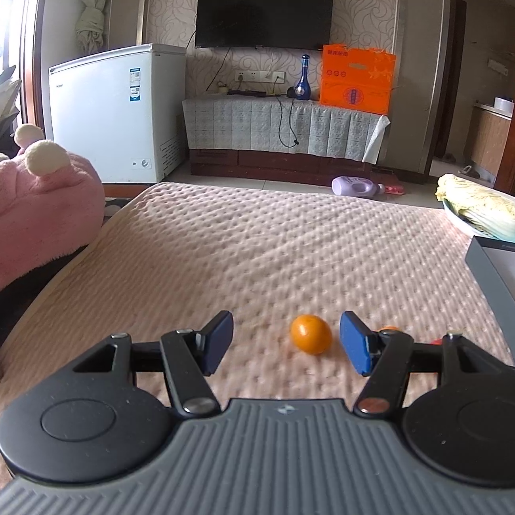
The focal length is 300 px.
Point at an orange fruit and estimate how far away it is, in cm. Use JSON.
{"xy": [311, 334], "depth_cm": 23.7}
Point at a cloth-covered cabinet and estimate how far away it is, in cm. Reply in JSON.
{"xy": [283, 126], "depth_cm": 163.1}
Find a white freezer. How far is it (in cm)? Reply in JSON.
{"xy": [117, 111], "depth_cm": 138.1}
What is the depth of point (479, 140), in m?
2.742
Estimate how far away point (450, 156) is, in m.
3.076
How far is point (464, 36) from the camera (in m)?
2.296
